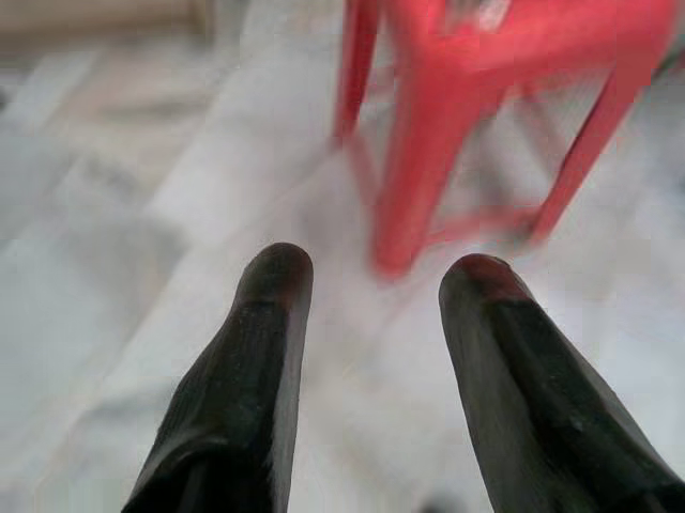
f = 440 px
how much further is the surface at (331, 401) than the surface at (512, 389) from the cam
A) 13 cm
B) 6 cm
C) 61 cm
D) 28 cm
C
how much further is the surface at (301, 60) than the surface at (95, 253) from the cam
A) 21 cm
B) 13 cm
B
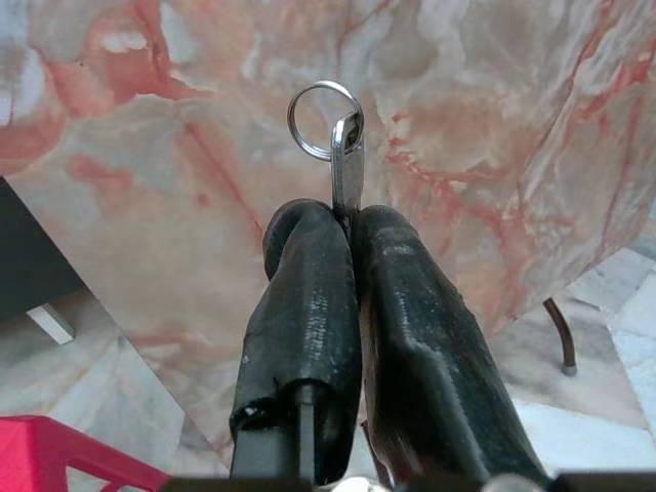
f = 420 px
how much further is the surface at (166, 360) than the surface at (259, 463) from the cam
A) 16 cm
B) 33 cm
B
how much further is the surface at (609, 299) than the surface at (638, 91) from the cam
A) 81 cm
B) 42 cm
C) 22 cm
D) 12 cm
B
